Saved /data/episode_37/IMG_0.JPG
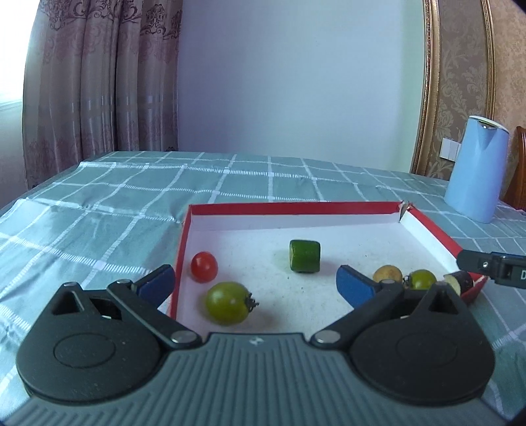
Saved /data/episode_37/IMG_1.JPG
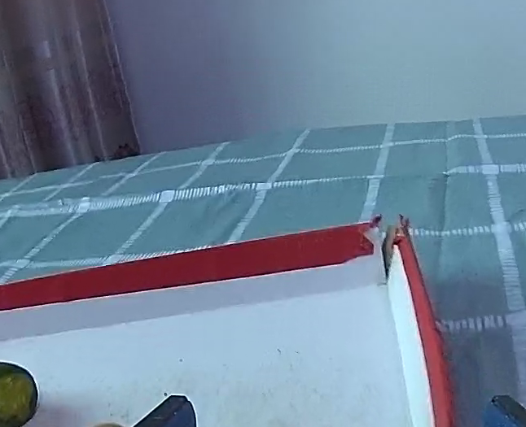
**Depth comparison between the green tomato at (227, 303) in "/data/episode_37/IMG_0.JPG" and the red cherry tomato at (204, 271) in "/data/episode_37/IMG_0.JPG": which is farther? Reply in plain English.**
The red cherry tomato is further.

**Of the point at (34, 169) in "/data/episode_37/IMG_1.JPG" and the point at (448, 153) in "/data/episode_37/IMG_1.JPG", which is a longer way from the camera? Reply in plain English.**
That would be the point at (34, 169) in "/data/episode_37/IMG_1.JPG".

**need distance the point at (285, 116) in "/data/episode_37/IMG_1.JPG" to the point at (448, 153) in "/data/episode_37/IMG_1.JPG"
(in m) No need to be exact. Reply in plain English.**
About 0.79 m, straight-line.

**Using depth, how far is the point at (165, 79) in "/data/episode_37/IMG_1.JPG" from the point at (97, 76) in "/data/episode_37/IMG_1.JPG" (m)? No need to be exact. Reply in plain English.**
~0.17 m

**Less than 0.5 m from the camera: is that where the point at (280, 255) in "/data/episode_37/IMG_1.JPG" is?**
Yes

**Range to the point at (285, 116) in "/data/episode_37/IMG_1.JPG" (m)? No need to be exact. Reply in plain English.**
Approximately 1.28 m.

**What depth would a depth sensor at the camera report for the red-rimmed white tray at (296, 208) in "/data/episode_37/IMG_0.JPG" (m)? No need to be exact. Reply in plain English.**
That's 0.31 m.

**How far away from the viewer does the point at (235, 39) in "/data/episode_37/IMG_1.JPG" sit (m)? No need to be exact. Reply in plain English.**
Estimated at 1.26 m.

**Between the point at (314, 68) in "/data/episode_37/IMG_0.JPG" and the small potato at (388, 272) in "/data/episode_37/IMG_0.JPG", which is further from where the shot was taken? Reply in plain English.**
I'd go with the point at (314, 68) in "/data/episode_37/IMG_0.JPG".

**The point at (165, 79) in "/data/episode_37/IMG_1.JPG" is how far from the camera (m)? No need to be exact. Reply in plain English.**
Somewhere near 1.40 m.

